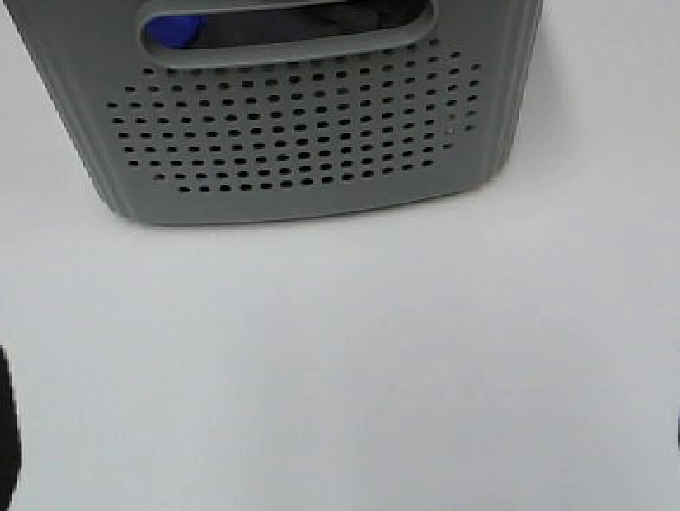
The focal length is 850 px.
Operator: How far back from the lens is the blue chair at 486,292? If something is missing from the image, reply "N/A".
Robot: N/A
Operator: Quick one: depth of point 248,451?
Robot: about 15.1 in
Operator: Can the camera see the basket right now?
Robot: yes
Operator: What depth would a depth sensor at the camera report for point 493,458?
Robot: about 14.8 in
